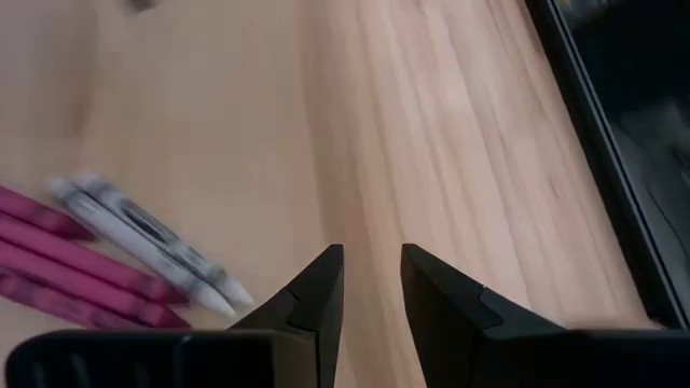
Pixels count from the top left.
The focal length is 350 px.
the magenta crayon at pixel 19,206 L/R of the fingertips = left
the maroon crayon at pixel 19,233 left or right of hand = left
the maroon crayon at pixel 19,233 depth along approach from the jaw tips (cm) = 2.1
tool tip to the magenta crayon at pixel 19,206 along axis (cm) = 2.8
